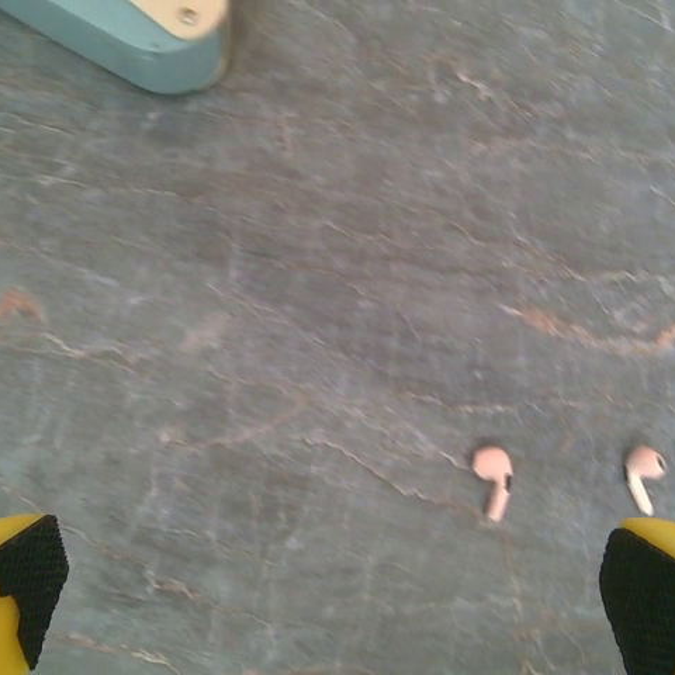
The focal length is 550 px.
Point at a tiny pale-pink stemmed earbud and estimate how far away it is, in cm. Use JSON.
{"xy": [644, 463], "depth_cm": 26.7}
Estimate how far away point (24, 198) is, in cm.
23.1
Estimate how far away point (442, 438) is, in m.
0.257
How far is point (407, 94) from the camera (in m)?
0.279
